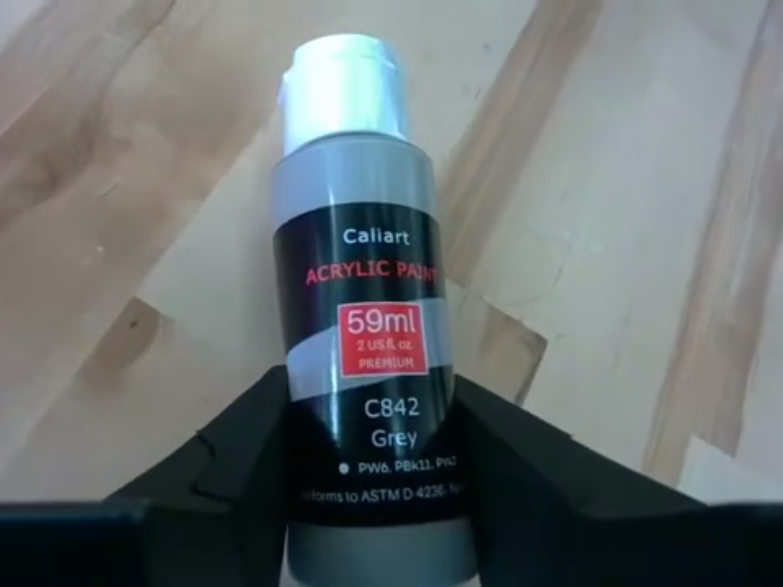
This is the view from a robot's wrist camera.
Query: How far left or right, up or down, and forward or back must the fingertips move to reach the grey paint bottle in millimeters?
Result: 3 millimetres left / 24 millimetres up / 16 millimetres back
